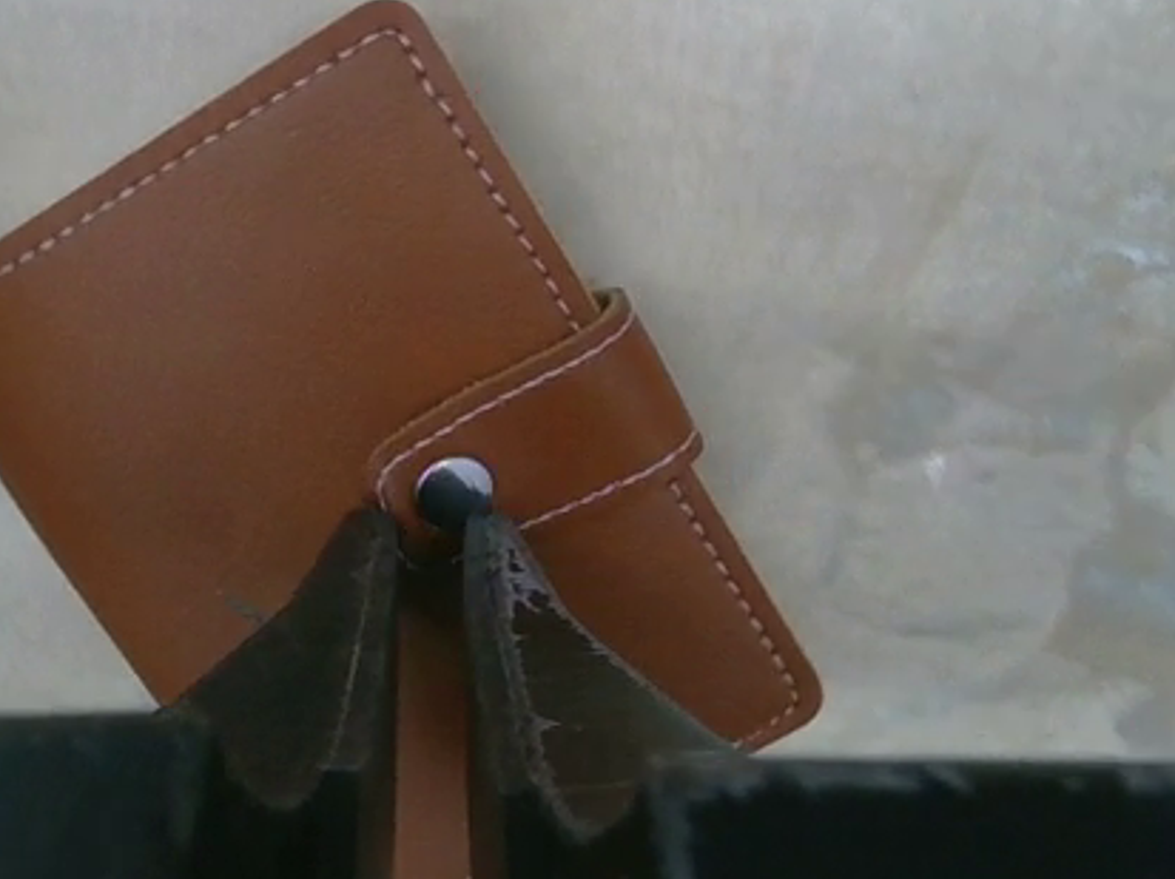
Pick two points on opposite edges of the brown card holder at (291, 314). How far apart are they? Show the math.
Real size: about 7.7 cm
Edges: (132, 663), (636, 321)
Size in the image = sqrt((636 - 132)^2 + (663 - 321)^2) = 609 px
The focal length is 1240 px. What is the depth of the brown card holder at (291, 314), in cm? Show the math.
Distance from the camera = focal length * real size / size in the image = 1240 * 7.7 / 609 = 15.7 cm
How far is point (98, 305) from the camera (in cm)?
14.4
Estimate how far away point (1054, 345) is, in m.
0.16
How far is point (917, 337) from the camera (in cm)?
15.9
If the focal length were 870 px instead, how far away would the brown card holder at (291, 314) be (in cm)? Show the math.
Distance from the camera = focal length * real size / size in the image = 870 * 7.7 / 609 = 11.0 cm
